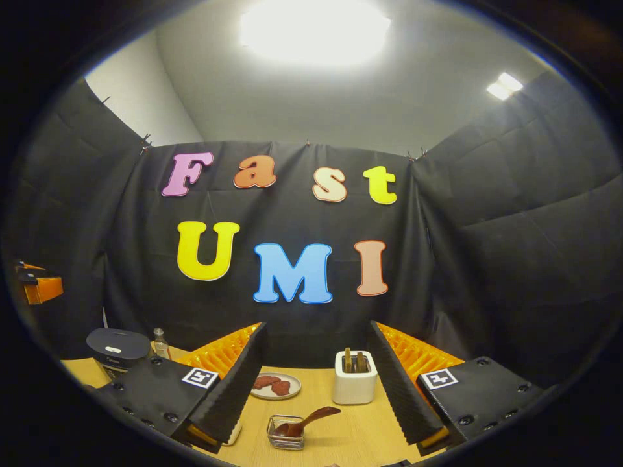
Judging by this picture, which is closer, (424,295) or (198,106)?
(424,295)

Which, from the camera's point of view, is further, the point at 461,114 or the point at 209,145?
the point at 461,114

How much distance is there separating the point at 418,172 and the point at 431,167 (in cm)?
12.1

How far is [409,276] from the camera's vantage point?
0.962 meters

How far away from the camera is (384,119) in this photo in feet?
7.249

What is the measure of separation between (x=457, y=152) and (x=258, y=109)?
8.016 feet

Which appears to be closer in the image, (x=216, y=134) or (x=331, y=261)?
(x=331, y=261)

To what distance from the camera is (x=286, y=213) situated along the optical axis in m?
1.032

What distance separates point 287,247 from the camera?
0.971m

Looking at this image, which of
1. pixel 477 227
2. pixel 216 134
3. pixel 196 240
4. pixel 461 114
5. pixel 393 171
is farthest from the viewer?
pixel 216 134

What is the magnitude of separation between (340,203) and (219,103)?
2.451 meters

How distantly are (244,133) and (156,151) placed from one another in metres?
2.002

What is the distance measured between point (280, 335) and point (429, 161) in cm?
137.6

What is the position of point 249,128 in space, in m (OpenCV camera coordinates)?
(-0.917, -1.725, 2.613)

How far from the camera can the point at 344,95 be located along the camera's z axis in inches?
76.80

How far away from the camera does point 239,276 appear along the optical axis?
2.929 ft

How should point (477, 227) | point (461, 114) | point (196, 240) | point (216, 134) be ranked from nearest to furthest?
point (477, 227)
point (196, 240)
point (461, 114)
point (216, 134)

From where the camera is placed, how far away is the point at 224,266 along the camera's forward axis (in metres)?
0.889

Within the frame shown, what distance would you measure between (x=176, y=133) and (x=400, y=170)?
9.489 feet

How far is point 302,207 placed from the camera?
1054 millimetres

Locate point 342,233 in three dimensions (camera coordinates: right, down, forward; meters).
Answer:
(0.151, -0.002, 1.023)

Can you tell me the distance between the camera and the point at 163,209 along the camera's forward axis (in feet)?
3.017

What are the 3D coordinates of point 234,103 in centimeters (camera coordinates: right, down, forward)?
(-102.6, -192.2, 210.3)
